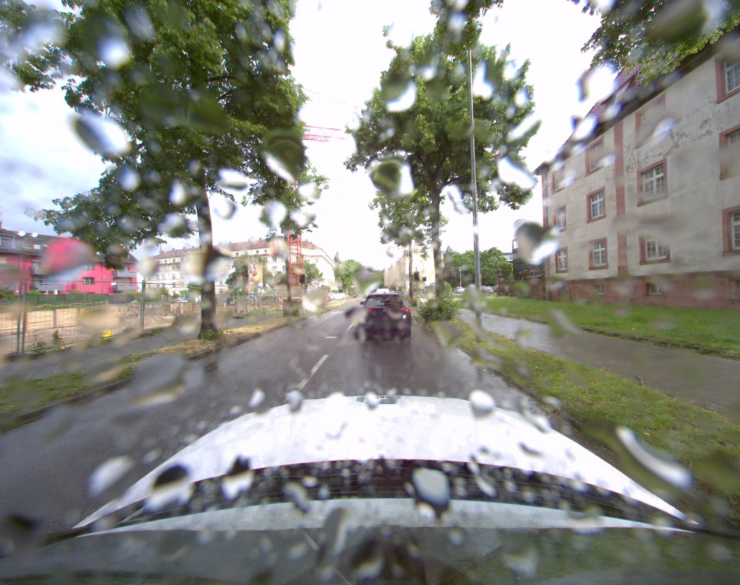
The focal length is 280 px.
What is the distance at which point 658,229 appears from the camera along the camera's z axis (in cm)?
1505

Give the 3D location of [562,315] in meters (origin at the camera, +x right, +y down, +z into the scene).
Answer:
(7.87, 1.01, 11.62)

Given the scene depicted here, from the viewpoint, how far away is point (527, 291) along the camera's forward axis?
2763 cm

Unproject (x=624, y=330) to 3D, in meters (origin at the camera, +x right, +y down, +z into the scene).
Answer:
(6.64, 1.05, 7.39)

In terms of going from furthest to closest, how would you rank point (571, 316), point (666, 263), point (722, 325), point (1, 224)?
1. point (1, 224)
2. point (666, 263)
3. point (571, 316)
4. point (722, 325)

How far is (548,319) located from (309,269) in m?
48.7

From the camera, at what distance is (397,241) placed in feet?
80.1

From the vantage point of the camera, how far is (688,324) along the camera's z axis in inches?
304

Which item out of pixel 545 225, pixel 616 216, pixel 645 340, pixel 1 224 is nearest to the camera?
pixel 645 340

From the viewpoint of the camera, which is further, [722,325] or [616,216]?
[616,216]

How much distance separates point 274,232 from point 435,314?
10.0 metres

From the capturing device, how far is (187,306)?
60.5 m

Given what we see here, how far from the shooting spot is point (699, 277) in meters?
13.0

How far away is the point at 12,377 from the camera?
17.3 feet

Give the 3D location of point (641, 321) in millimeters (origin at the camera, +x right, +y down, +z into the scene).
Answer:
(8449, 955, 8787)

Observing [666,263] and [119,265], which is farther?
[666,263]

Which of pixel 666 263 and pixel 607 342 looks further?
pixel 666 263

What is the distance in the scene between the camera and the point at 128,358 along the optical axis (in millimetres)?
6577

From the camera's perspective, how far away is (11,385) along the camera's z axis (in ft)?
15.3

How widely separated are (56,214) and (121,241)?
1.48m

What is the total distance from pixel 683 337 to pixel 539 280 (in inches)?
837

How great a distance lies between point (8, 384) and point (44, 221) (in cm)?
389

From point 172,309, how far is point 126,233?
6375 cm
